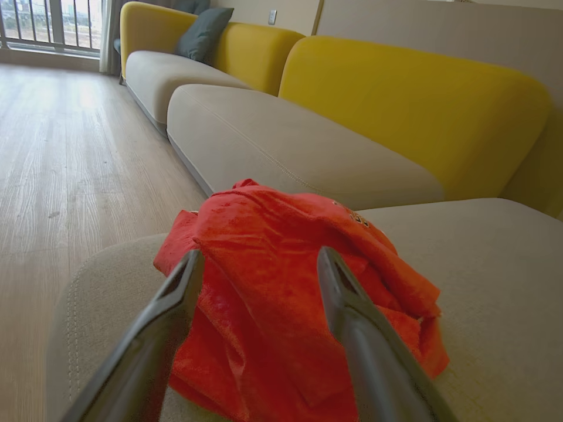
Measured from the camera, the surface at (x=333, y=58) is 127 centimetres away.
The estimated depth of the crumpled red clothing located at (x=288, y=327) from the camera is 15 centimetres.
The depth of the surface at (x=111, y=333) is 21 centimetres.
Comparing how far the surface at (x=356, y=141) and the surface at (x=365, y=71) are from the camera, the nearer is the surface at (x=356, y=141).
The surface at (x=302, y=112) lies at roughly 105 centimetres from the camera.
